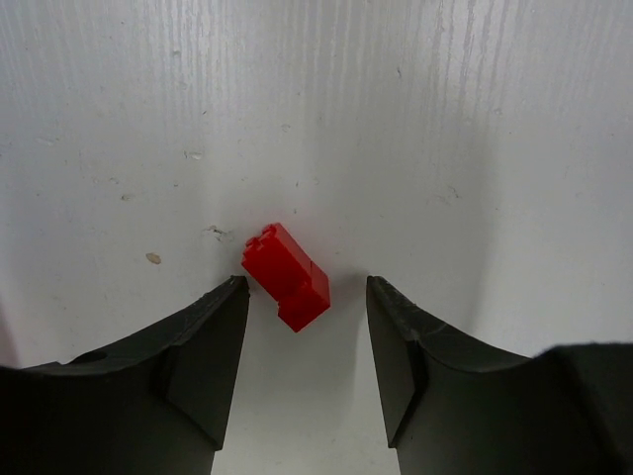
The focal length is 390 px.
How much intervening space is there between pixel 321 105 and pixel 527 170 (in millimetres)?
79

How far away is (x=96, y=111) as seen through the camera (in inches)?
4.95

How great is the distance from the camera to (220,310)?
0.11 meters

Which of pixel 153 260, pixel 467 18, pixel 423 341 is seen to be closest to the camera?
pixel 423 341

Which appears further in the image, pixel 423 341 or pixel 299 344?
pixel 299 344

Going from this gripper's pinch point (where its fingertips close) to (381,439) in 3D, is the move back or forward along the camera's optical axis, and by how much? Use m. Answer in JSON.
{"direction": "forward", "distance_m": 0.036}

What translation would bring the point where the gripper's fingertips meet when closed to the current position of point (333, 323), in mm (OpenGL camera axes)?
(12, -17, -11)

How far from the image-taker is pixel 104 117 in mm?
127

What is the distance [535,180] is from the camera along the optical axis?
143 millimetres

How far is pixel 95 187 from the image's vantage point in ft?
0.44

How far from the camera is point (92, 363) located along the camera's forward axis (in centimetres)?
6.9

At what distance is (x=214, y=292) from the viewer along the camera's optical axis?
4.90 inches

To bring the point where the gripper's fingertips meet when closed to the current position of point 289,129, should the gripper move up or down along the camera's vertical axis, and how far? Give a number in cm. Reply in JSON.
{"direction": "up", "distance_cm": 5.5}

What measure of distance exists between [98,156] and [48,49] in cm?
3.4

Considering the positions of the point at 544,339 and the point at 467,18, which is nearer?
the point at 467,18

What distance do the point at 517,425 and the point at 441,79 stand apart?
0.11m

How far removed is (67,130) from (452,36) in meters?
0.13

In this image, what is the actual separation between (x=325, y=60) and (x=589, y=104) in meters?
0.09

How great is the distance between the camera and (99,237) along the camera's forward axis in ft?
0.46

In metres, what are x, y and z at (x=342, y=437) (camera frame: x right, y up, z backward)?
(0.011, -0.093, -0.183)

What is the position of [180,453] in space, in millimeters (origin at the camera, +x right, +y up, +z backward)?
(-30, -45, -82)

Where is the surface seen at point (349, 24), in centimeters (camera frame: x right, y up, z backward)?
(1.0, 6.9, -12.1)

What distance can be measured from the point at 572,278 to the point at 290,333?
11.9 centimetres

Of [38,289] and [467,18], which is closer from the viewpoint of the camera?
[467,18]

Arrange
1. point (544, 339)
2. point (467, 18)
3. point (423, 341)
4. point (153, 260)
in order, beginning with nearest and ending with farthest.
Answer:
1. point (423, 341)
2. point (467, 18)
3. point (153, 260)
4. point (544, 339)

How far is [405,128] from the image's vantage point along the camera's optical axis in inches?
5.24

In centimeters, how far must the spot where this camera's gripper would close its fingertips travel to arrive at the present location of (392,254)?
3.6
